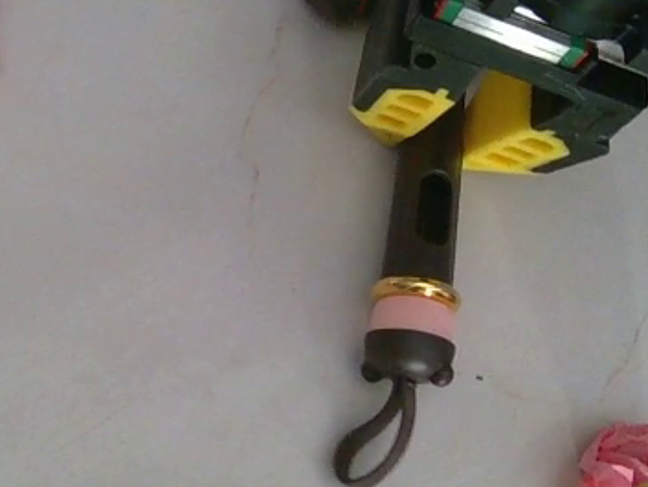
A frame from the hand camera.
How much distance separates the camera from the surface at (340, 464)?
23.3 centimetres.

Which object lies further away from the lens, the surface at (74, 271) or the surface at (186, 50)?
The surface at (186, 50).

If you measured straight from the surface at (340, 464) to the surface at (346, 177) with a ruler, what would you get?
10.3 centimetres.

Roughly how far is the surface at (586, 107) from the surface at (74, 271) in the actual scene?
16.4 centimetres.

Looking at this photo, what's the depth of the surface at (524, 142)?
23.9 centimetres.

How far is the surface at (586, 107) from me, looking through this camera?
20.9 centimetres.

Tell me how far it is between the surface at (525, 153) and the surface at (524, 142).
0.9 centimetres.

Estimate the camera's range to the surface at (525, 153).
24.8 centimetres.

